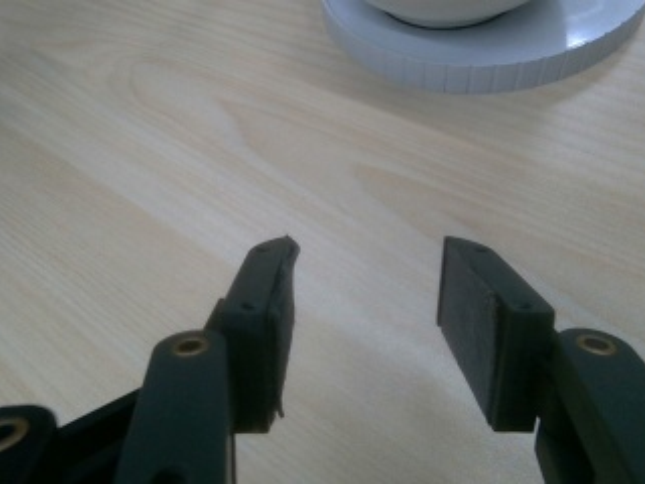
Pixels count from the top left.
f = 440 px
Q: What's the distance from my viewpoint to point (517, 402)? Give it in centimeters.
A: 7.5
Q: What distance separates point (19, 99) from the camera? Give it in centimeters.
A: 26.0
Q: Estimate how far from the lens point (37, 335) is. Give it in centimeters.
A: 17.8
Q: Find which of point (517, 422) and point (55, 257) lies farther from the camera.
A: point (55, 257)
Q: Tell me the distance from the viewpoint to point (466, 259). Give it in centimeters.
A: 8.9
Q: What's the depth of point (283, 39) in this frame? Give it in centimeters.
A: 23.9
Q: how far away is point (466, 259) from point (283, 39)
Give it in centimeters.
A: 19.6
